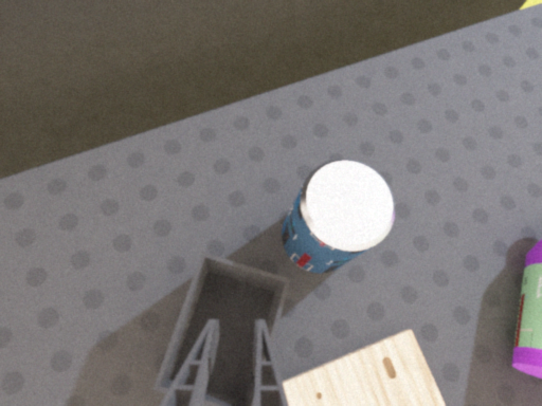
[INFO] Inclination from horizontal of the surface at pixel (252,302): 0 degrees
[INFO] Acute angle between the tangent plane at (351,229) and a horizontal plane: 0 degrees
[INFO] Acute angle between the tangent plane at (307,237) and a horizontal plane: 90 degrees
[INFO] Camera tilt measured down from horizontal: 70 degrees
